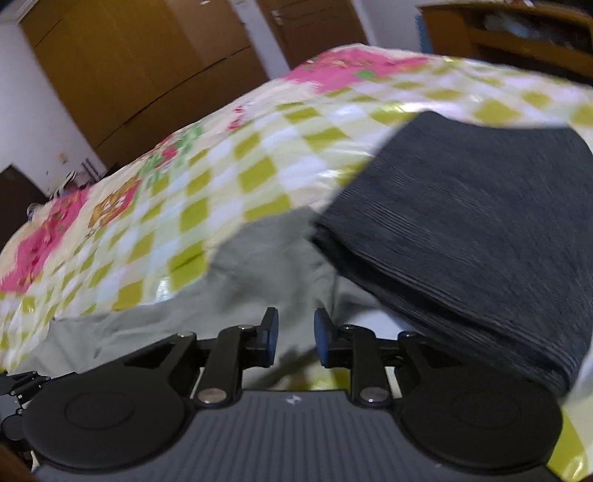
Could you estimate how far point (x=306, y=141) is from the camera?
Approximately 0.364 meters
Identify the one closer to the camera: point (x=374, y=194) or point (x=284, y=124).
Point (x=374, y=194)
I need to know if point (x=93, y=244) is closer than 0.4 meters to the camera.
No
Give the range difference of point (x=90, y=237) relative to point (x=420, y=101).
Approximately 0.269 meters
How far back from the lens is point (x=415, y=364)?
Approximately 0.065 meters
